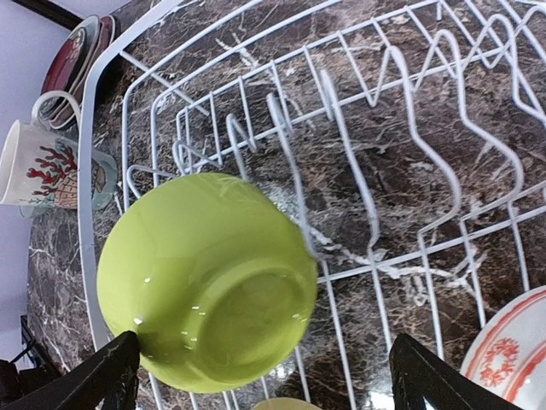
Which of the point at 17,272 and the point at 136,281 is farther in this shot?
the point at 17,272

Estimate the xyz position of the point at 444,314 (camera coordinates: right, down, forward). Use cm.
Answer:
(11.8, 7.1, 15.8)

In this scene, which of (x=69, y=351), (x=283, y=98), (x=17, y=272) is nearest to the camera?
(x=283, y=98)

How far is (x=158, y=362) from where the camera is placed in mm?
96

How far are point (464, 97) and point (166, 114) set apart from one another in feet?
0.947

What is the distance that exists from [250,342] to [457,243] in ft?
0.467

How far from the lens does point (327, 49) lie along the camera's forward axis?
8.75 inches

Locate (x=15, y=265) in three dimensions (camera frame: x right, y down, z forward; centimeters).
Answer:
(-56.9, 13.6, 49.0)

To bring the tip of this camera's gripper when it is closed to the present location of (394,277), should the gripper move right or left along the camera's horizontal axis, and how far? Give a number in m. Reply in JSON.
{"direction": "right", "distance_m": 0.086}

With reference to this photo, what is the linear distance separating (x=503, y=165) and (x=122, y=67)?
1.563 feet

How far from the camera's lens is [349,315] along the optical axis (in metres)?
0.188

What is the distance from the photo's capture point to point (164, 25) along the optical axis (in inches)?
13.53

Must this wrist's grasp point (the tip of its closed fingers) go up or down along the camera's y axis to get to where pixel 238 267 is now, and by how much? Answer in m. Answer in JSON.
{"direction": "up", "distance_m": 0.029}

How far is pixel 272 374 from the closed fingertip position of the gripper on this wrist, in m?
0.140

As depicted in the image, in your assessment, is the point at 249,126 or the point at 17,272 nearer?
the point at 249,126

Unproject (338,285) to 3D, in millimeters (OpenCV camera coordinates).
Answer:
(51, 56, 195)

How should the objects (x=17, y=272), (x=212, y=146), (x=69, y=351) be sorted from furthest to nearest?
(x=17, y=272) > (x=69, y=351) > (x=212, y=146)

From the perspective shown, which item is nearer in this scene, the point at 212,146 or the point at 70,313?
the point at 212,146

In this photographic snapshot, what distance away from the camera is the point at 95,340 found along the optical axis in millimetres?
149

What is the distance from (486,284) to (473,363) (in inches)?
2.33

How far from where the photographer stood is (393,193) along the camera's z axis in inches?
7.32

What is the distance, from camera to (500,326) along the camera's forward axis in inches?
4.33

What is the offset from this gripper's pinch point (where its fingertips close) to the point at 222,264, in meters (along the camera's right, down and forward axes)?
(-0.016, -0.031, 0.010)

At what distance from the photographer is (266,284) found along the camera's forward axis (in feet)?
0.377

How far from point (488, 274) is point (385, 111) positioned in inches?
5.32

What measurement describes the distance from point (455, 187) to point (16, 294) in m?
0.812

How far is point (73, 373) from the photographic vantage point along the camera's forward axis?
61 millimetres
